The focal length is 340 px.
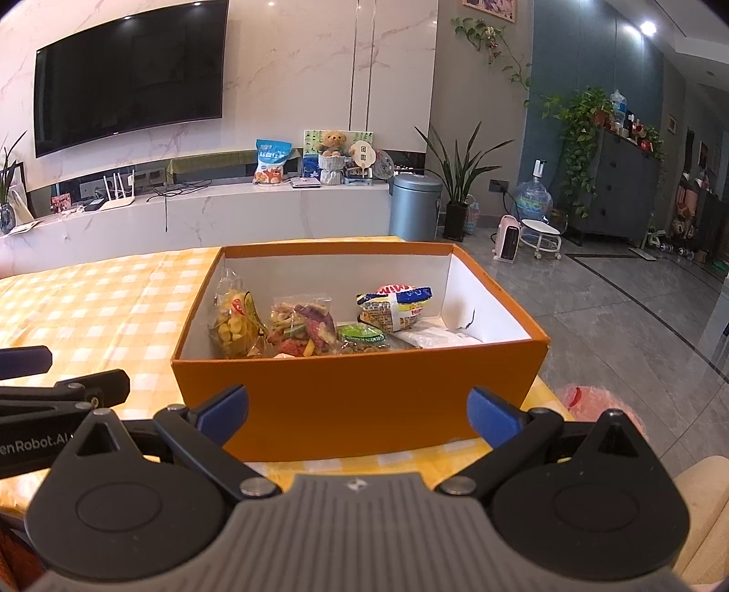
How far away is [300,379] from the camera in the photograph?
224 mm

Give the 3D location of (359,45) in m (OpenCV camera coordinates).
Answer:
(-0.005, -1.410, 1.446)

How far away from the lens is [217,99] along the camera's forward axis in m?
1.361

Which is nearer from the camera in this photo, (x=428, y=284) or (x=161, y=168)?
(x=428, y=284)

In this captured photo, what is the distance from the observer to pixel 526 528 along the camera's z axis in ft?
0.143

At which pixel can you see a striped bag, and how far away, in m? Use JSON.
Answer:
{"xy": [397, 305], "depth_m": 0.382}

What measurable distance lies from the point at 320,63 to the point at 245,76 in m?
0.395

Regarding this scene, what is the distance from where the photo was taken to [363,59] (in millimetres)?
1497

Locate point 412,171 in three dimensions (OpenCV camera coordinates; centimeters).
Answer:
(30.3, -79.4, 188.2)

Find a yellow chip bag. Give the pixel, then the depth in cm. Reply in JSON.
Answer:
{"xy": [235, 326], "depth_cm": 30.2}

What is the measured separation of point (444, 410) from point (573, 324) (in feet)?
4.180

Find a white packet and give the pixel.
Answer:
[438,339]

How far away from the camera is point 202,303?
27.0cm

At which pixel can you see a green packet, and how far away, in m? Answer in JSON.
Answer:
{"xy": [362, 337], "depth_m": 0.366}

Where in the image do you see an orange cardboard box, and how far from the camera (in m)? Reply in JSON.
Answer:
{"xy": [360, 410], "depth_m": 0.248}

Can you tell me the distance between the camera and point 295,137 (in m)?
1.658

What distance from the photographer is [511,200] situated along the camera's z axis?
2.169 m

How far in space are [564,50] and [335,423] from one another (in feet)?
9.183

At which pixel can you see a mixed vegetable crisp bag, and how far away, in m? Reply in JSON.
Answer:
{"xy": [301, 328], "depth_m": 0.349}

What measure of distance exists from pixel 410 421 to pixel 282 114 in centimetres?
177.4

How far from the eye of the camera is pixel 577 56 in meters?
1.631

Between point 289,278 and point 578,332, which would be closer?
point 289,278

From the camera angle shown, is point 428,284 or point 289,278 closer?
point 289,278
